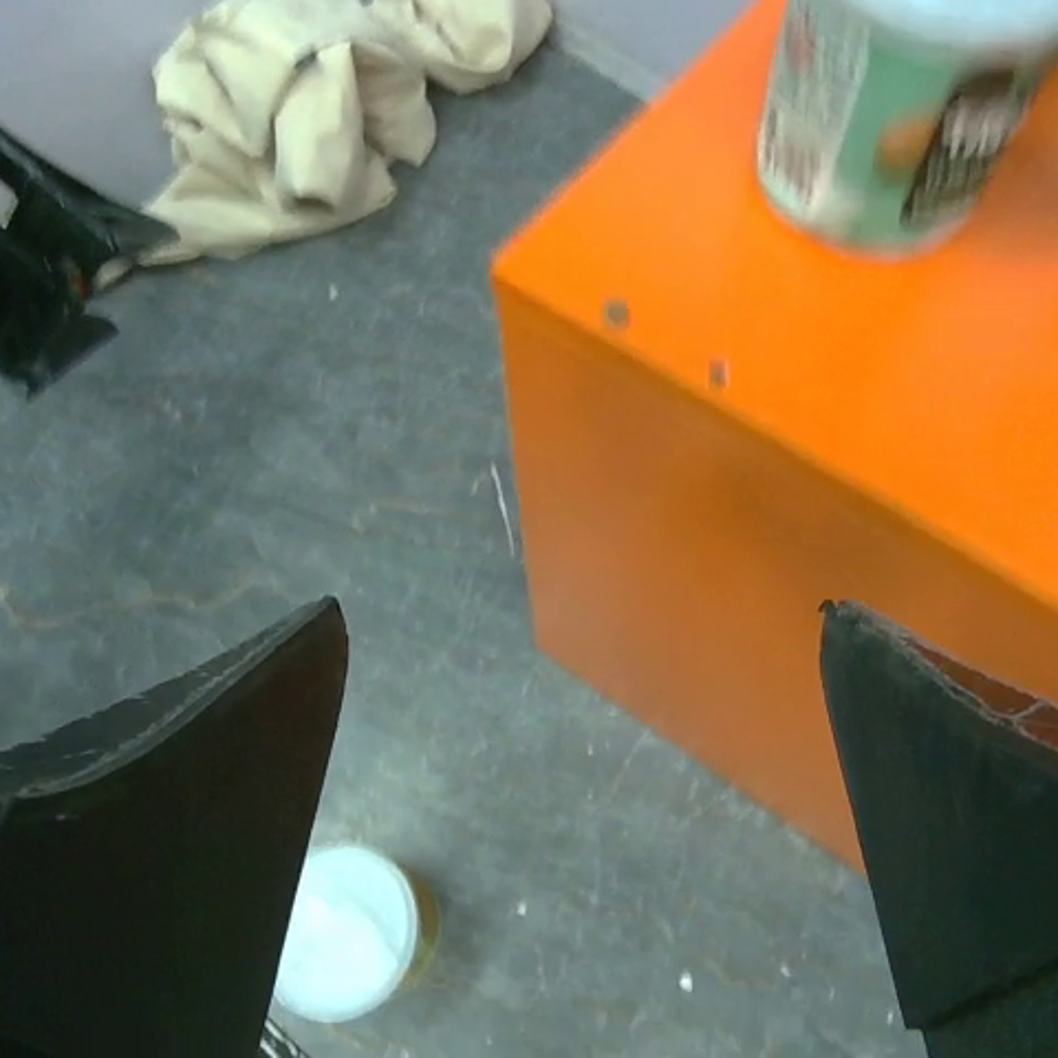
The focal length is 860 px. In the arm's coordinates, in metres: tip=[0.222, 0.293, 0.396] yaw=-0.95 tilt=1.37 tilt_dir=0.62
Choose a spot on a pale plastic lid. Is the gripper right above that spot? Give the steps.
Pale plastic lid: at (353, 931)
Where the gripper would land: (582, 871)
Gap right in the image ~ -0.106 m
Gap up in the image ~ -0.036 m
Image right, in the arm's axes = (cos(yaw), sin(yaw)) = (cos(-0.95), sin(-0.95)) = (0.582, -0.813)
Image up, in the arm's axes = (-sin(yaw), cos(yaw)) = (0.813, 0.582)
Move = gap right * image right + gap up * image up = -0.106 * (0.582, -0.813) + (-0.036) * (0.813, 0.582) = (-0.091, 0.065) m
Goal = tip + move = (0.222, 0.293) + (-0.091, 0.065) = (0.131, 0.358) m
Length of the move = sqrt((-0.091)**2 + 0.065**2) = 0.112 m
Lined up (within 0.02 m)? 0.112 >= 0.02, so no
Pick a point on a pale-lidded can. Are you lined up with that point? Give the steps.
Pale-lidded can: at (895, 98)
Where the gripper would land: (582, 871)
Gap right in the image ~ 0.070 m
Gap up in the image ~ 0.121 m
Image right, in the arm's axes = (cos(yaw), sin(yaw)) = (cos(-0.95), sin(-0.95)) = (0.582, -0.813)
Image up, in the arm's axes = (-sin(yaw), cos(yaw)) = (0.813, 0.582)
Move = gap right * image right + gap up * image up = 0.070 * (0.582, -0.813) + 0.121 * (0.813, 0.582) = (0.139, 0.014) m
Goal = tip + move = (0.222, 0.293) + (0.139, 0.014) = (0.361, 0.307) m
Length of the move = sqrt(0.139**2 + 0.014**2) = 0.140 m
Lined up (within 0.02 m)? 0.140 >= 0.02, so no
